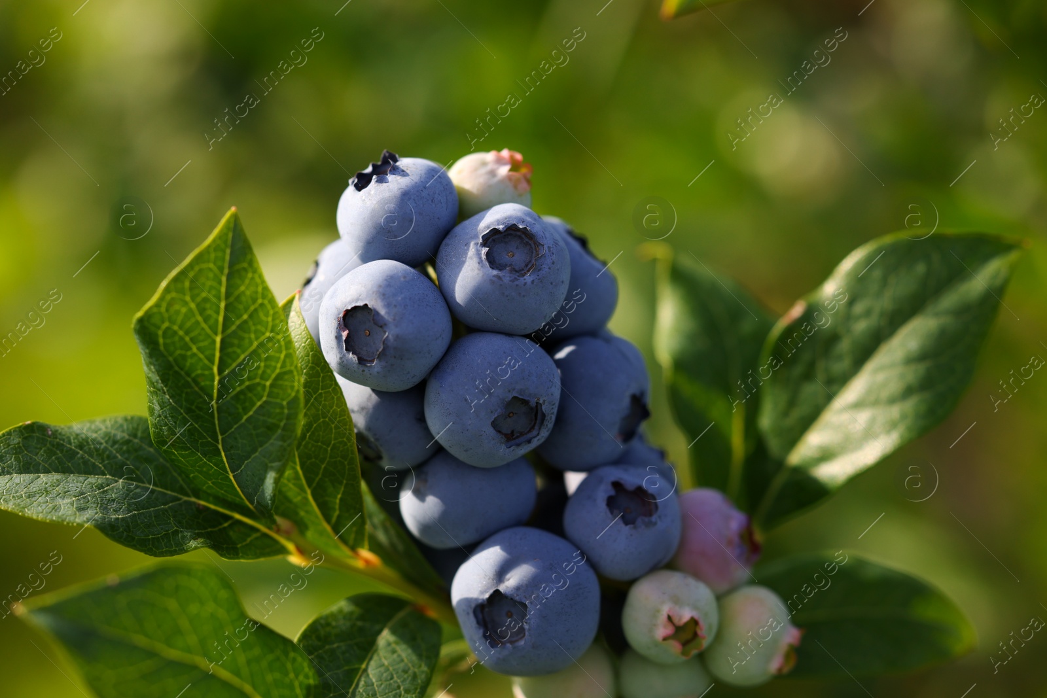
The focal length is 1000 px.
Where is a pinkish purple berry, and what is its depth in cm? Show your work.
Location: (715, 540)
Edge pixels: (697, 488), (732, 588)
Size in pixels = √((732 − 697)² + (588 − 488)²) = 106 px
Real size ≈ 1.3 cm
Distance = focal length × real size / size in pixels = 1000 × 1.3 / 106 = 12.3 cm
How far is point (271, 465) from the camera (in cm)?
10.6
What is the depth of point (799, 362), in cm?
14.2
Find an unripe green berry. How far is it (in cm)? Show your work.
Location: (752, 638)
Edge pixels: (738, 685), (767, 588)
Size in pixels = √((767 − 738)² + (685 − 588)²) = 101 px
Real size ≈ 1.2 cm
Distance = focal length × real size / size in pixels = 1000 × 1.2 / 101 = 11.9 cm
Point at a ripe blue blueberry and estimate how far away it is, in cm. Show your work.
Location: (527, 602)
Edge pixels: (484, 541), (570, 664)
Size in pixels = √((570 − 484)² + (664 − 541)²) = 150 px
Real size ≈ 1.7 cm
Distance = focal length × real size / size in pixels = 1000 × 1.7 / 150 = 11.3 cm
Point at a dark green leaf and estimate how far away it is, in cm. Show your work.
Location: (222, 373)
Edge pixels: (222, 219), (241, 512)
Size in pixels = √((241 − 222)² + (512 − 219)²) = 294 px
Real size ≈ 3.0 cm
Distance = focal length × real size / size in pixels = 1000 × 3.0 / 294 = 10.2 cm
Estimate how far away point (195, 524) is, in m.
0.112
